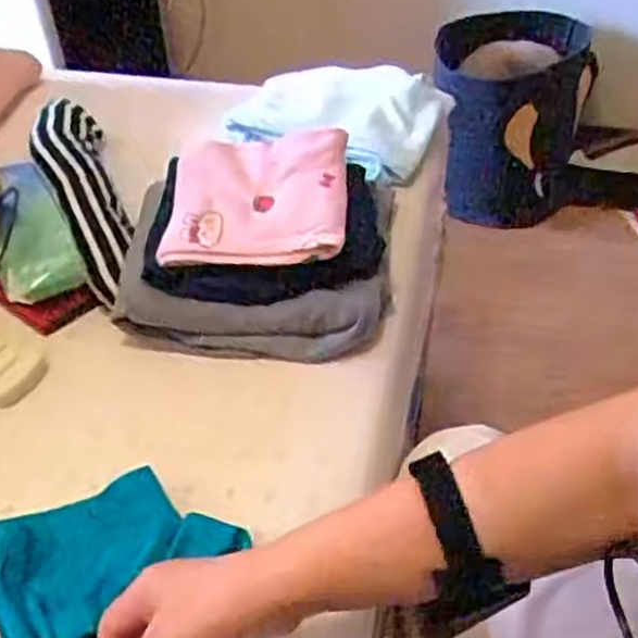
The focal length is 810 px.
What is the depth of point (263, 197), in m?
0.700
